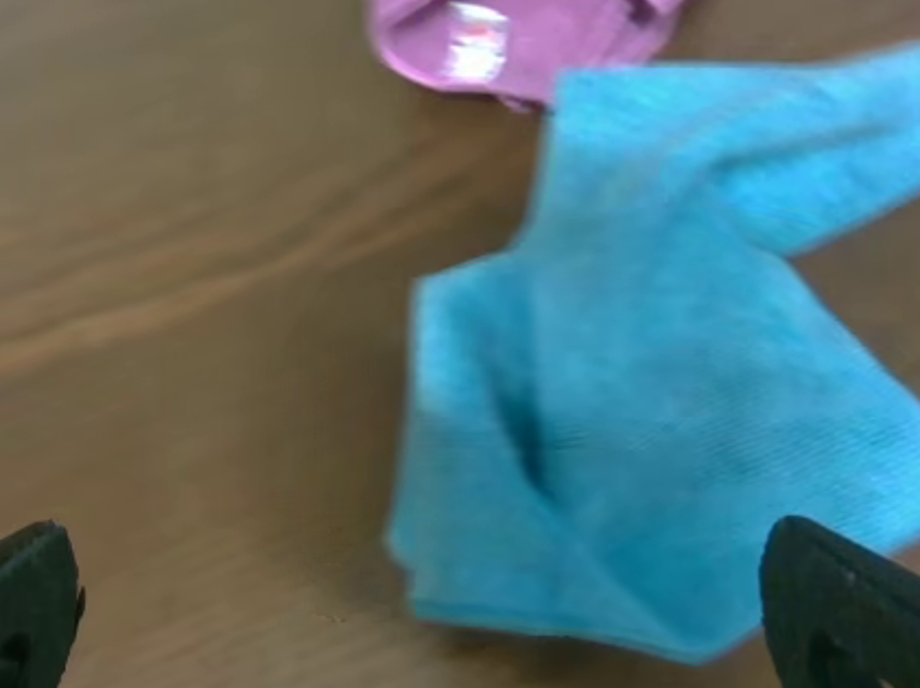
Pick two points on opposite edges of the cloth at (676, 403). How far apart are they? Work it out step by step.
True size ≈ 17.7 cm
Endpoints: (657, 65), (691, 660)
Apparent size = √((691 − 657)² + (660 − 65)²) = 596 px
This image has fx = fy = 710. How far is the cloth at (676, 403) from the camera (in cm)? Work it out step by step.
Distance from the camera = focal length × true size ÷ apparent size = 710 × 17.7 ÷ 596 = 21.1 cm
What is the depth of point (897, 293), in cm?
24.3
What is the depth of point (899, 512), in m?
0.200
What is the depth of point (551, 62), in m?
0.301
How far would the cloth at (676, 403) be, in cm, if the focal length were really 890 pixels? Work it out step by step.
Distance from the camera = focal length × true size ÷ apparent size = 890 × 17.7 ÷ 596 = 26.4 cm
